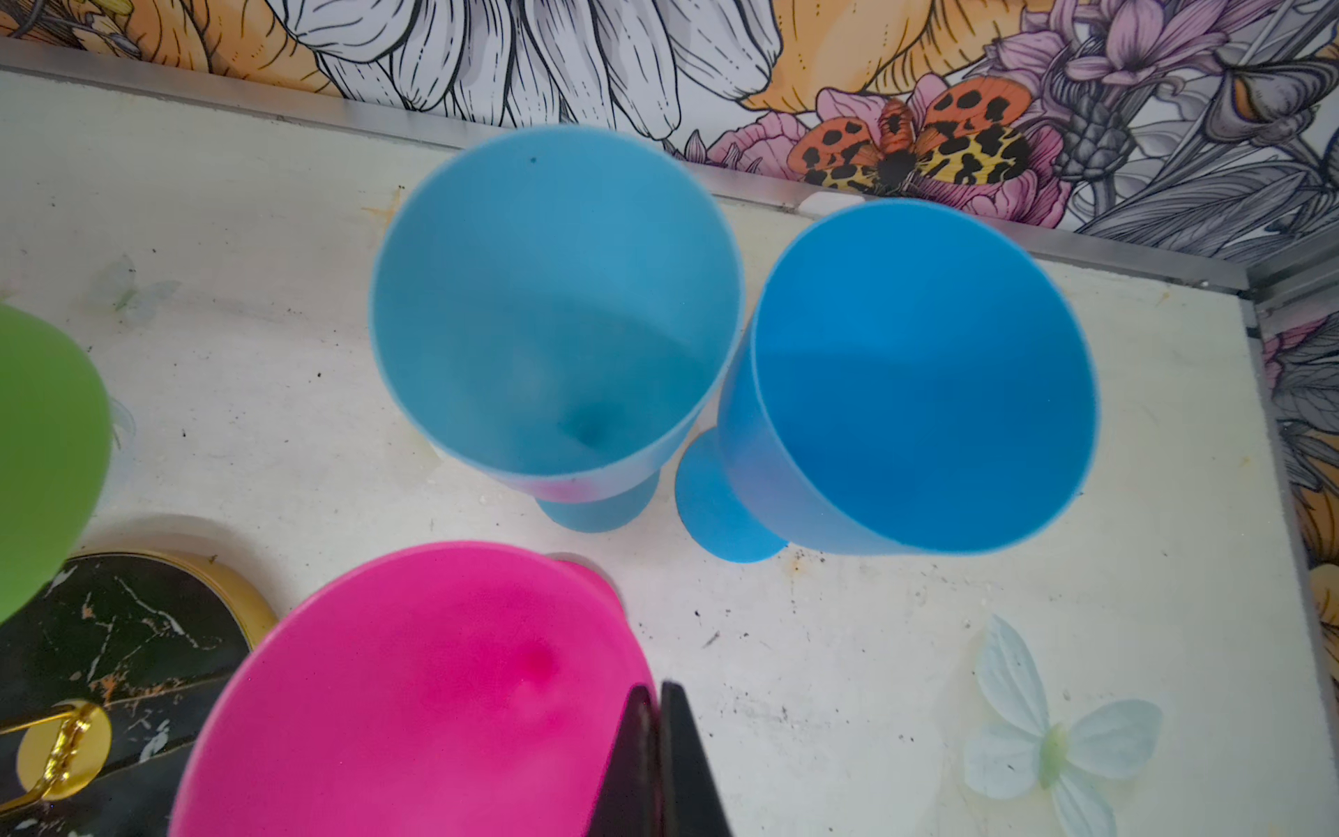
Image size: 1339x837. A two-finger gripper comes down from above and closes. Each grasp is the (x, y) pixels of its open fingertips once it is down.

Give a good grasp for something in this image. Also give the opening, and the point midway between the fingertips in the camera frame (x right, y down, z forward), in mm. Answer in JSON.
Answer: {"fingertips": [[712, 531], [750, 251]], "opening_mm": 82, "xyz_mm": [22, -17, 135]}

